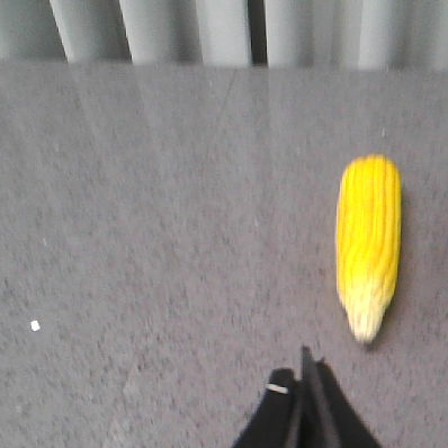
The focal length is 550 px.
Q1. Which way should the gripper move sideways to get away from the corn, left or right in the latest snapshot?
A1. left

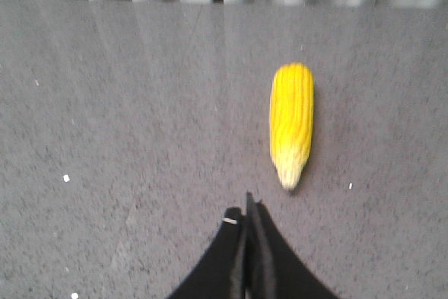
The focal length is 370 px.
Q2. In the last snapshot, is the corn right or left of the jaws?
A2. right

